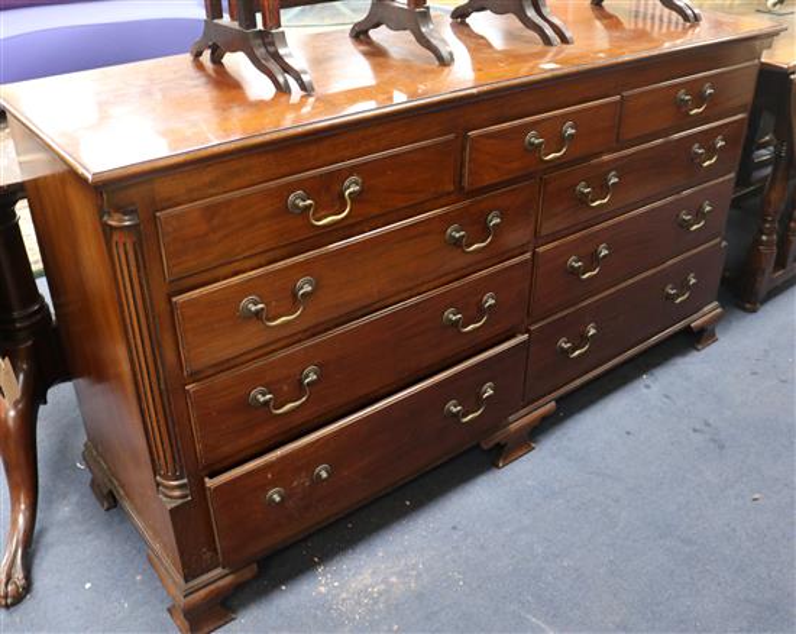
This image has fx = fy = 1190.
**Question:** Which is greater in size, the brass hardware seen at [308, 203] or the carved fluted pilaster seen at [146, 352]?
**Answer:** The carved fluted pilaster

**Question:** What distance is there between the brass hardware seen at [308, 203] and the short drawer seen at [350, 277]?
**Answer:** 0.2 m

